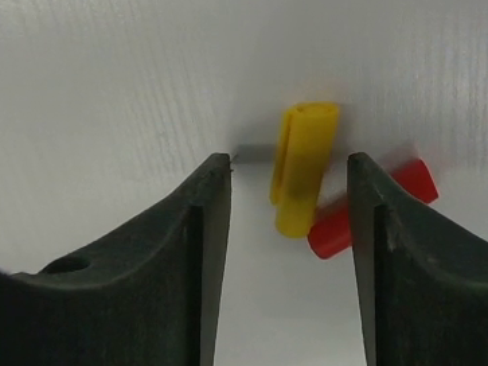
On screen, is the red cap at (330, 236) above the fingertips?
No
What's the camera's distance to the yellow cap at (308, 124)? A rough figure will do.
141 millimetres
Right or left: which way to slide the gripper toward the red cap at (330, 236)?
Right
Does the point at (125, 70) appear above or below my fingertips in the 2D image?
Above
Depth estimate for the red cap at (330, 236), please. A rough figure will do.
156 millimetres
